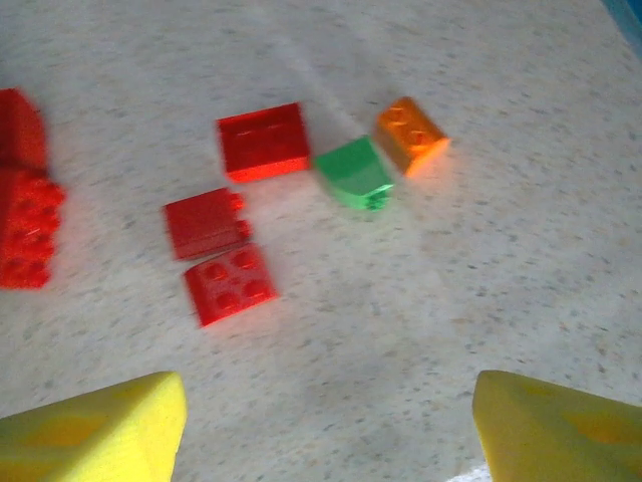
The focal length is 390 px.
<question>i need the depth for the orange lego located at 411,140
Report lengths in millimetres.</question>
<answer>197 millimetres from the camera.</answer>
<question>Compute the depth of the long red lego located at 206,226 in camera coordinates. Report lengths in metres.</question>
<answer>It's 0.214 metres away.</answer>
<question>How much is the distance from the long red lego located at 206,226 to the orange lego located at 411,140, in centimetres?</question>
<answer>roughly 11.7 centimetres</answer>
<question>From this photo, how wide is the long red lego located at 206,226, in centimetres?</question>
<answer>3.8 centimetres or so.</answer>
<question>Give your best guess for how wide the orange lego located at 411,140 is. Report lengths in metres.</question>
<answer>Roughly 0.034 metres.</answer>
